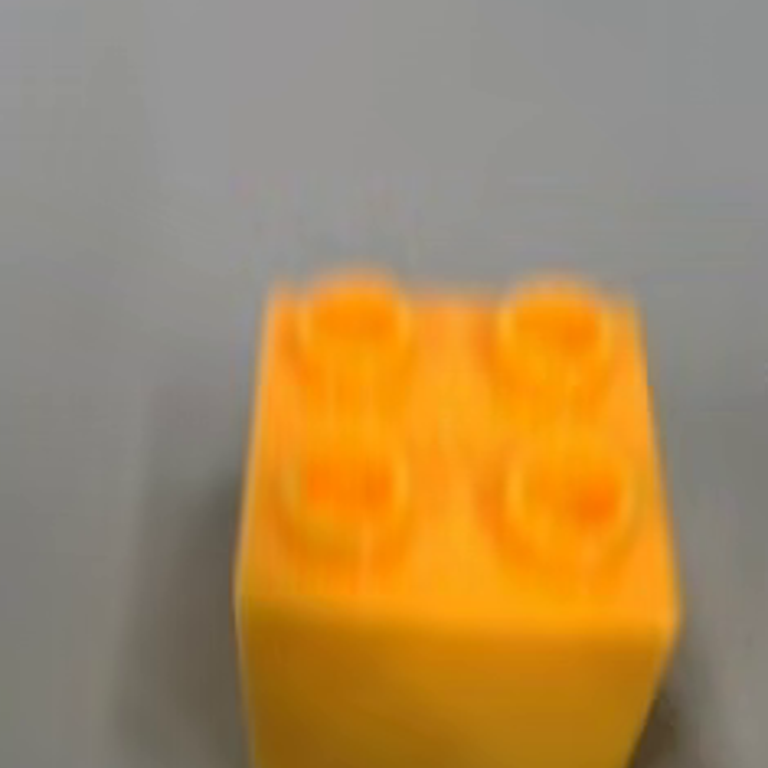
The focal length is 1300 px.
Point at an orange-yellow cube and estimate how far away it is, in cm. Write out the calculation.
Position in the image: (455, 586)
Edges: (240, 551), (674, 559)
Size in the image = sqrt((674 - 240)**2 + (559 - 551)**2) = 434 px
Actual size ~ 3.4 cm
Depth = focal length * actual size / size in the image = 1300 * 3.4 / 434 = 10.2 cm
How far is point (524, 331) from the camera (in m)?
0.112
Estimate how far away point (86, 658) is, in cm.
12.7
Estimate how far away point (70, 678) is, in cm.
12.6
